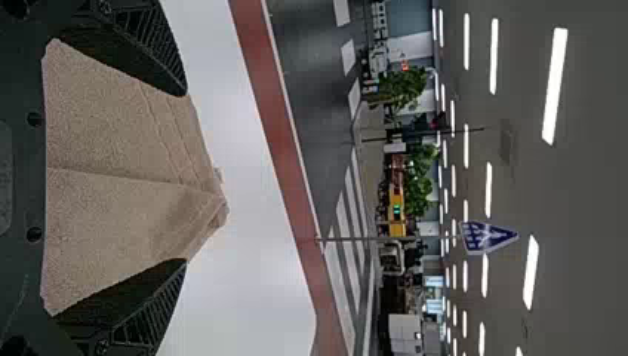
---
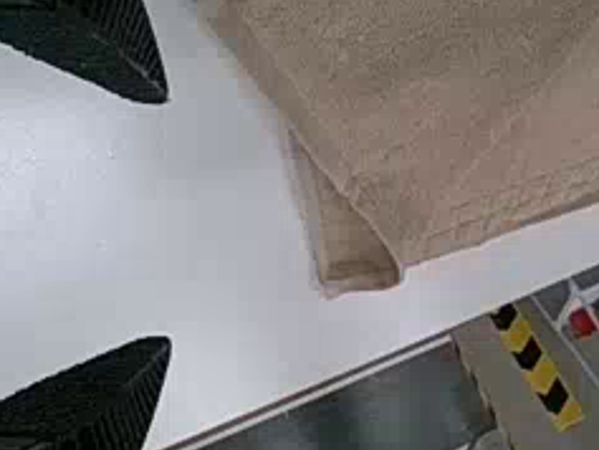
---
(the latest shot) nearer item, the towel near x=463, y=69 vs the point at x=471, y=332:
The towel near x=463, y=69
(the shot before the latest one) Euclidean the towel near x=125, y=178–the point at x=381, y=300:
9.48 meters
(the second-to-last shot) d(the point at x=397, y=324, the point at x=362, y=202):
3.44 meters
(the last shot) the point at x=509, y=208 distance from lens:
0.46 meters
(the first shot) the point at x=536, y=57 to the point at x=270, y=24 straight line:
3.35 meters
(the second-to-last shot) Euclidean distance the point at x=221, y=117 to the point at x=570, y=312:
4.58 meters
